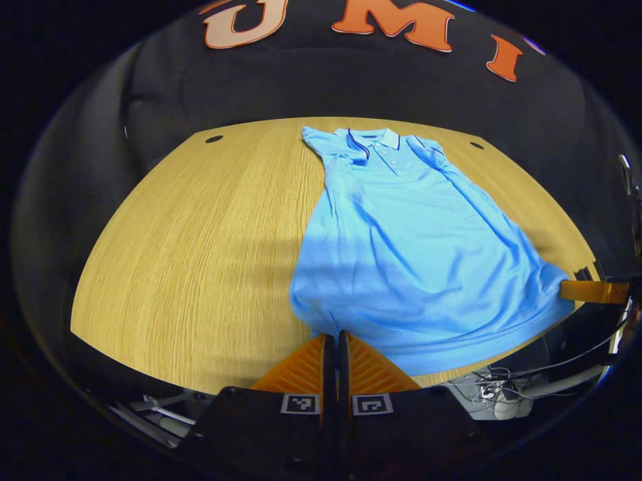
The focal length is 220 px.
Need depth of the spot at (488, 301) from the camera. Use mm. Answer: Depth: 176 mm.
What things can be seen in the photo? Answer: A blue polo shirt, a wooden table, orange gripper fingers, a black cloth backdrop, orange letters and some cables are in view.
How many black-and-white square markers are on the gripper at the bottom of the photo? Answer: There are two square markers on the gripper.
The collar near (375, 138): less than 800 mm from camera? Yes or no? Answer: yes
What's the additional depth of the blue shirt near (415, 261) compared with the spot at (461, 312) (mm)? Answer: Around 47 mm, I think.
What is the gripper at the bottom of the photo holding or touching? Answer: The hem of the blue shirt
